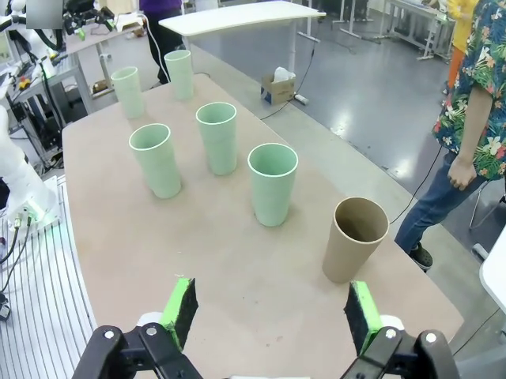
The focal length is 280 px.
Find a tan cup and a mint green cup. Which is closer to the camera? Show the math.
Tan cup: pixel (359, 228), depth ~ 45.5 cm
Mint green cup: pixel (273, 162), depth ~ 53.2 cm
Comparison: 45.5 < 53.2
Answer: tan cup
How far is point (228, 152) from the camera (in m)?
0.634
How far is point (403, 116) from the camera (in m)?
2.452
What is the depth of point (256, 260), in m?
0.532
